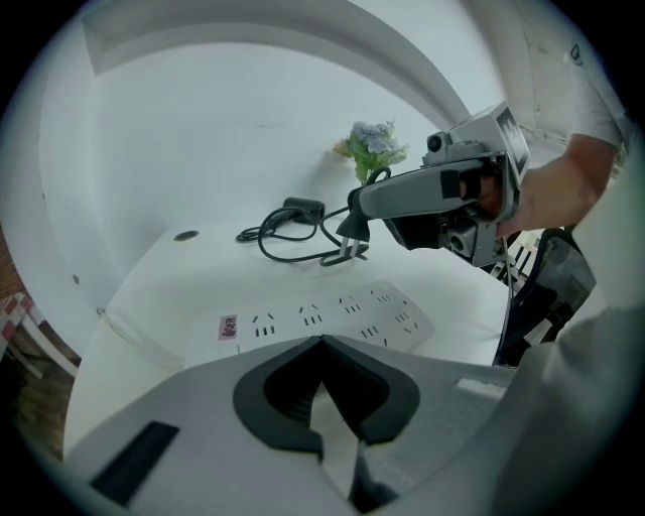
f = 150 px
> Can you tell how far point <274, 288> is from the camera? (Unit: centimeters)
~20.6 centimeters.
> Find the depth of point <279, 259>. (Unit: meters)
~0.268 meters.
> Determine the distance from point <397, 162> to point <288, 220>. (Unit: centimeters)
~36.5 centimeters.
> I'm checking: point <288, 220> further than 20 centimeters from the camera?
Yes.
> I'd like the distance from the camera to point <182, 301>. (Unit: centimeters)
~15.9 centimeters.
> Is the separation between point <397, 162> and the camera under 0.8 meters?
Yes.
